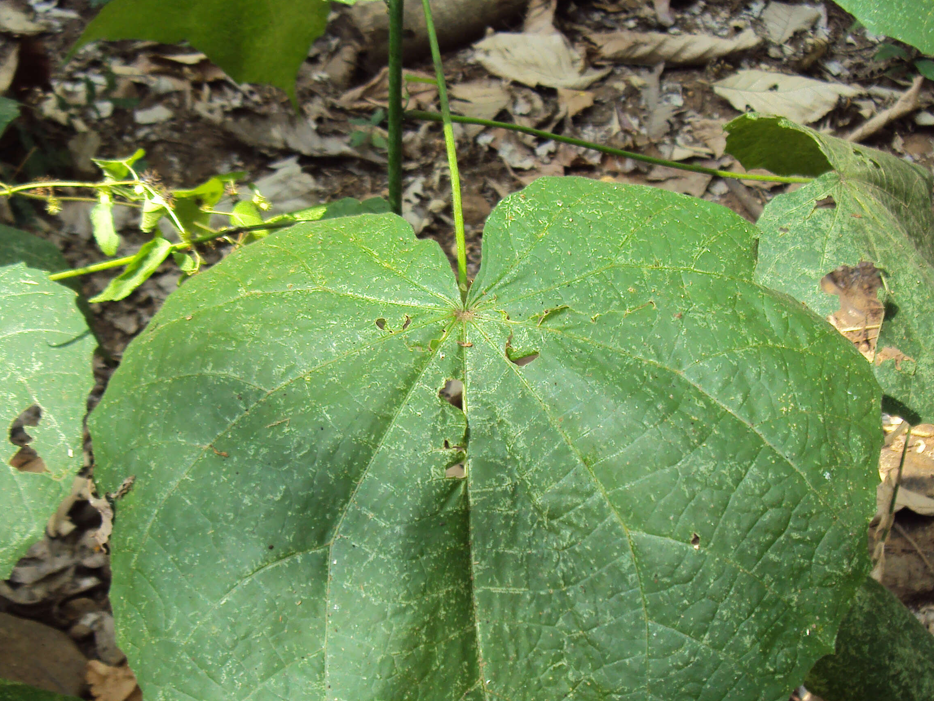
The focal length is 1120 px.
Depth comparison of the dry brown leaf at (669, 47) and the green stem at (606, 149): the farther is the dry brown leaf.
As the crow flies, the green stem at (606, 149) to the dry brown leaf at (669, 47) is 34.3 centimetres.
